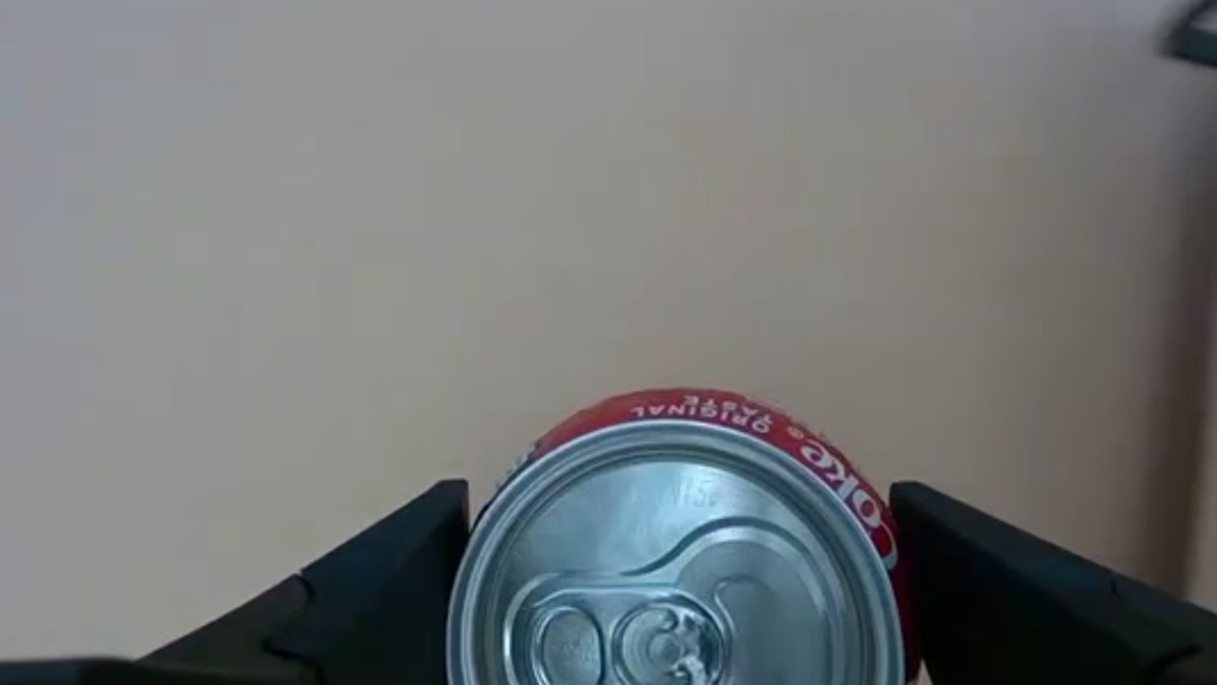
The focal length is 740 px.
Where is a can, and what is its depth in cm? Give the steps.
Position in the image: (681, 640)
Endpoints: (453, 590), (906, 590)
Size in the image = 906 - 453 = 453 px
Actual size ≈ 5.4 cm
Distance = focal length · actual size / size in the image = 740 · 5.4 / 453 = 8.8 cm
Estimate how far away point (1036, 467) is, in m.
0.224
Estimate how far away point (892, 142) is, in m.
0.241
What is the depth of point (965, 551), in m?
0.085
